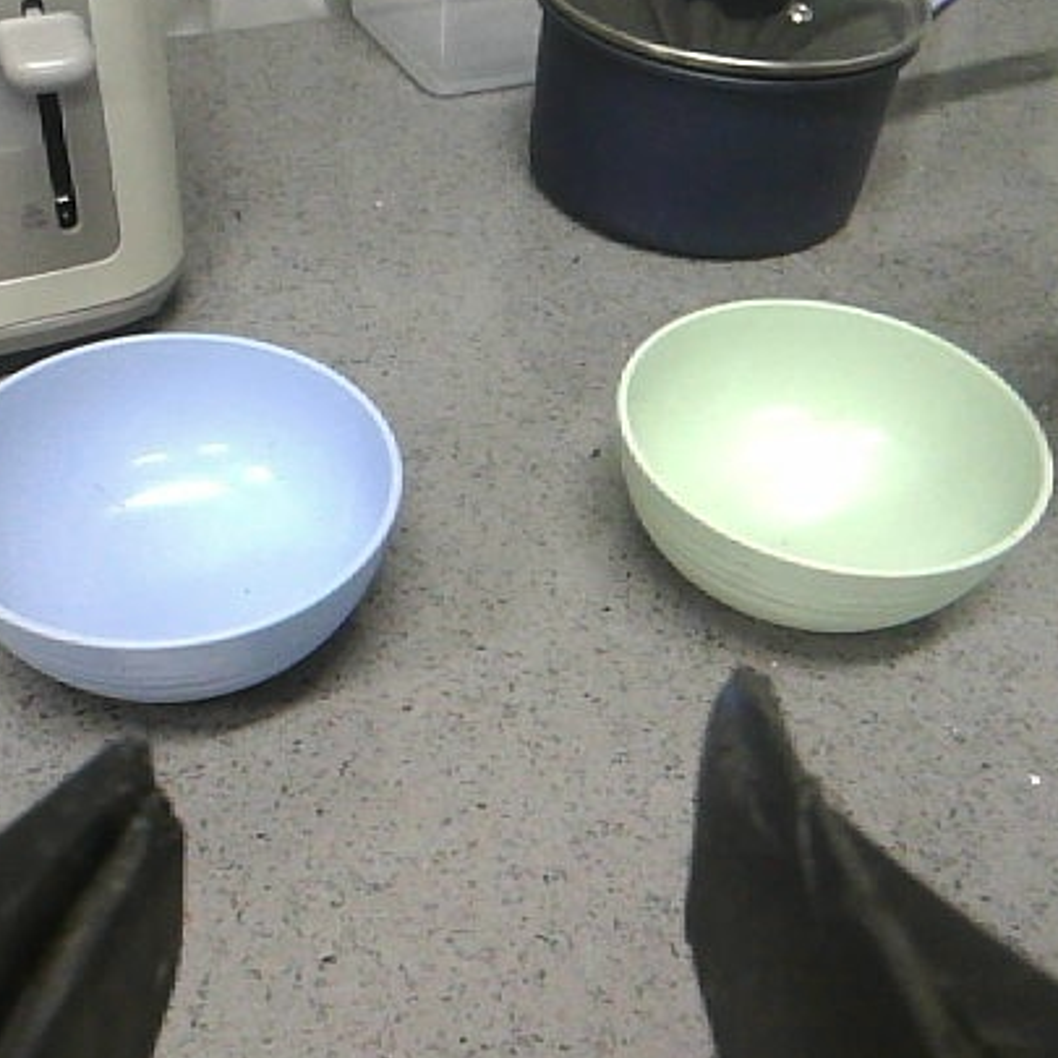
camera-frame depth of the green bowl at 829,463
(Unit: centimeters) 46.1 cm
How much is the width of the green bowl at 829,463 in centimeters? 13.2 cm
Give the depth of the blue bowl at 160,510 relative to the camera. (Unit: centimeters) 42.0 cm
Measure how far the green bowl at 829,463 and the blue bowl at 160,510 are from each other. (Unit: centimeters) 23.4 cm
